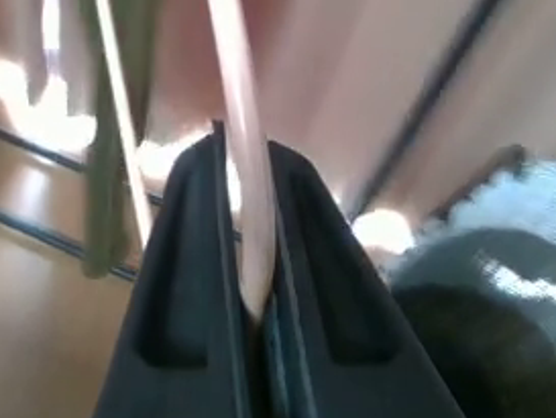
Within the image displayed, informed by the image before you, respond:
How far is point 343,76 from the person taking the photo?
95.2 centimetres

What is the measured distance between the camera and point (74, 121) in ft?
3.774

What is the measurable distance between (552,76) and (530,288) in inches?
11.97

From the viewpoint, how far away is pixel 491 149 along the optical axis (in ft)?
3.380

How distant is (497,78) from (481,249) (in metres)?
0.246

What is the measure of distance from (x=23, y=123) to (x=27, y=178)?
0.378 ft

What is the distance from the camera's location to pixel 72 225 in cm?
109.0

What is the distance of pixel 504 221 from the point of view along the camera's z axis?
0.946m

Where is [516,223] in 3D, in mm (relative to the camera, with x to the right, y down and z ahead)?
(319, 19, 942)

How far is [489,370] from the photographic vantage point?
1056mm

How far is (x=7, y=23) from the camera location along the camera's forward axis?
1012mm

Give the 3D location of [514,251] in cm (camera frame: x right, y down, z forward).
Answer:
(32.7, 5.9, 97.6)

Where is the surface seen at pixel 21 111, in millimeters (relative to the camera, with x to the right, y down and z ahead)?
(-469, -179, 1155)

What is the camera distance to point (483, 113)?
38.24 inches

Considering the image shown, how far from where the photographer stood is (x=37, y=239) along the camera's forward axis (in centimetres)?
106.4
